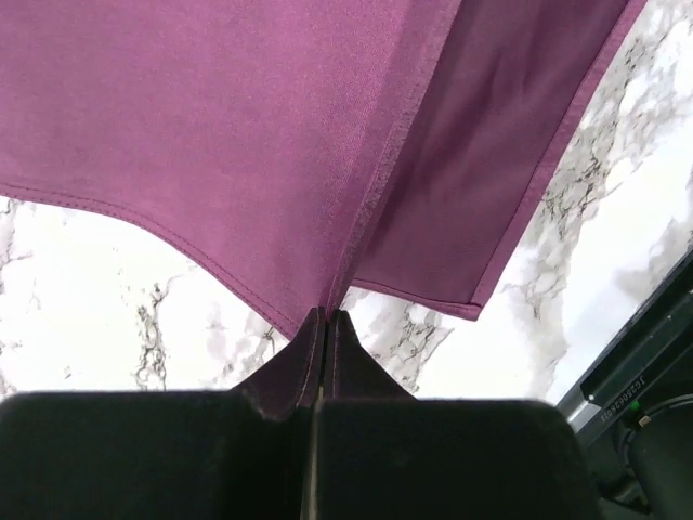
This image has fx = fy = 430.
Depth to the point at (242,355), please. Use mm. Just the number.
245

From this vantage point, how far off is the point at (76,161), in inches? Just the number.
7.7

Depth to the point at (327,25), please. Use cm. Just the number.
15.5

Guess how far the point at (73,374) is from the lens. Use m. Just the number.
0.277

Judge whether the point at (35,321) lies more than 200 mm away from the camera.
yes

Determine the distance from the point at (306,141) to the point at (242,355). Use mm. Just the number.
133

